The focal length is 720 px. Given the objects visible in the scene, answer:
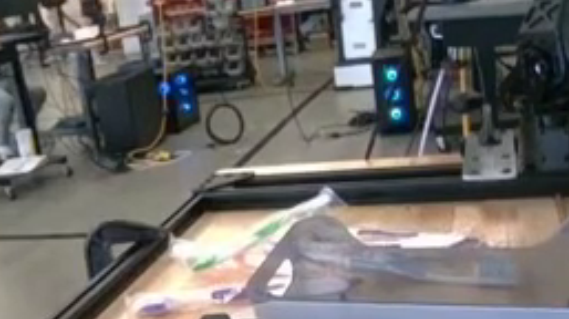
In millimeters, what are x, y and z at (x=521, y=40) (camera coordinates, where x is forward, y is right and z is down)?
(686, 205, -103)

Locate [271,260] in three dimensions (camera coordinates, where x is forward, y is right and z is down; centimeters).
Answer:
(44.6, -0.9, 6.3)

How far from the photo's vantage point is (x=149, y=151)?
13.804 feet

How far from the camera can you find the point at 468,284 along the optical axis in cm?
55.5

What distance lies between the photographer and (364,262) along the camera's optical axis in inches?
23.20

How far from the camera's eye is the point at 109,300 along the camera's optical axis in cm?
60.8

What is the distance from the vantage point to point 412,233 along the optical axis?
2.210 ft

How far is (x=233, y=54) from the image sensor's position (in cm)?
505.5

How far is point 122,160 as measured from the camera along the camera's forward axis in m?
4.06

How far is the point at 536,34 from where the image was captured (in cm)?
67.6

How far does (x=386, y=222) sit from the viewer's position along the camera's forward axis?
72.6cm

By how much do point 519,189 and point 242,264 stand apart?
0.28 meters

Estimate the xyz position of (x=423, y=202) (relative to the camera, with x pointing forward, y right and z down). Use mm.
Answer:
(761, 138, 46)

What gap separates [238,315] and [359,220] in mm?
229
